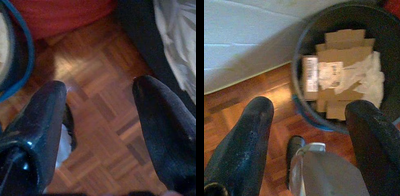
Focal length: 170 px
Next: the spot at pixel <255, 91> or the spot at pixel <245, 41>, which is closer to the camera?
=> the spot at pixel <245, 41>
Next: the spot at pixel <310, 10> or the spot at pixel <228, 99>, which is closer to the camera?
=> the spot at pixel <310, 10>
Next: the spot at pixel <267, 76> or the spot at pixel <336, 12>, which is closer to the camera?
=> the spot at pixel <336, 12>
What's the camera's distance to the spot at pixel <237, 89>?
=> 60.6 centimeters
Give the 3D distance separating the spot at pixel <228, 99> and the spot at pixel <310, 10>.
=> 45.1 centimeters
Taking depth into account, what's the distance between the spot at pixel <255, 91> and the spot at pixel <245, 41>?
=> 32.9 centimeters
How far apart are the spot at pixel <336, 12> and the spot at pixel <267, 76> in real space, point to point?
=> 35.3 centimeters
